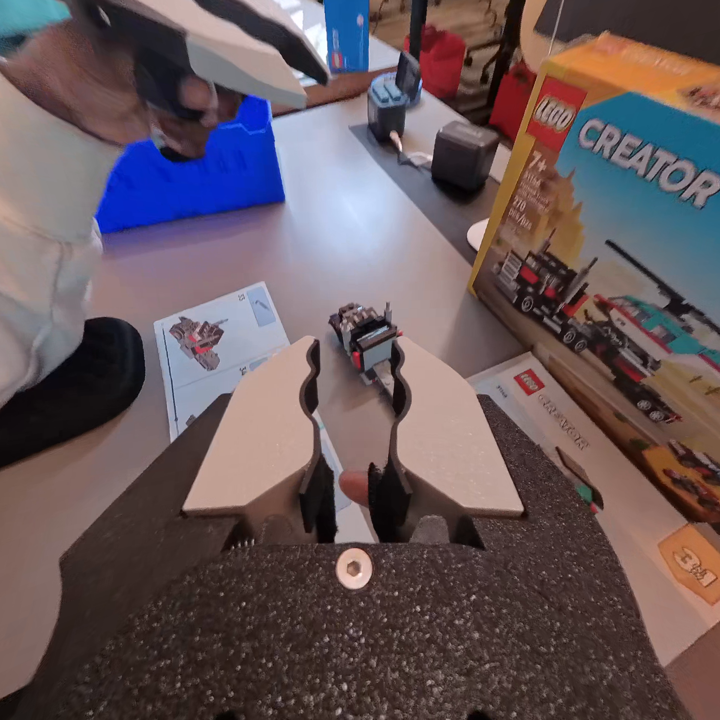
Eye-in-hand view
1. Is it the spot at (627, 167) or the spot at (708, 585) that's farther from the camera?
The spot at (708, 585)
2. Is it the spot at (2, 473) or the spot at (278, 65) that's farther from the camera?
The spot at (2, 473)
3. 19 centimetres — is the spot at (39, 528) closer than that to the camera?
Nope
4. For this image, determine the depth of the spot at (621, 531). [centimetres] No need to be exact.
About 21 centimetres
